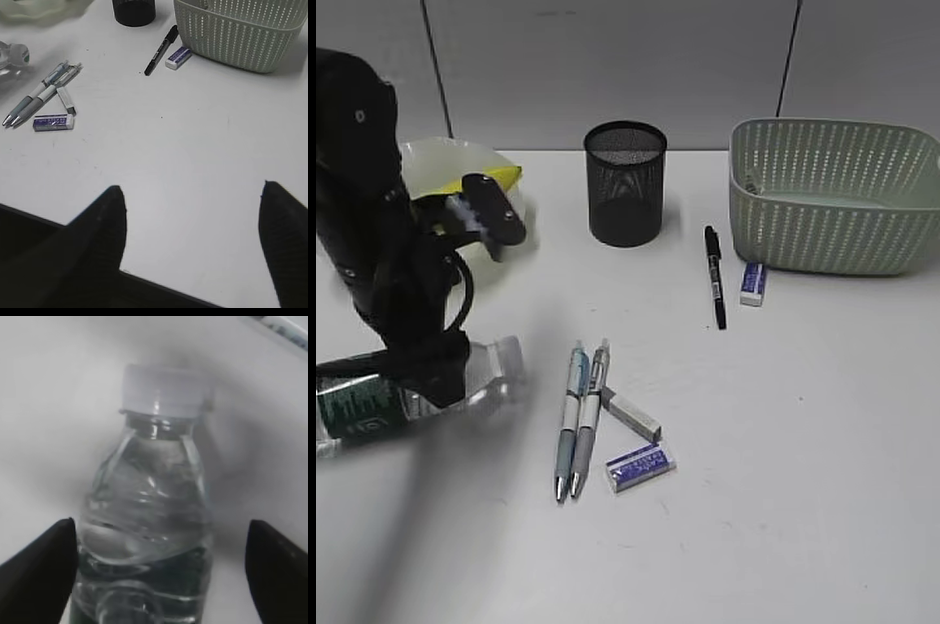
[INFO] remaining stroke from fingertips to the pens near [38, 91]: 0.360 m
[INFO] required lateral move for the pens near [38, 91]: Left
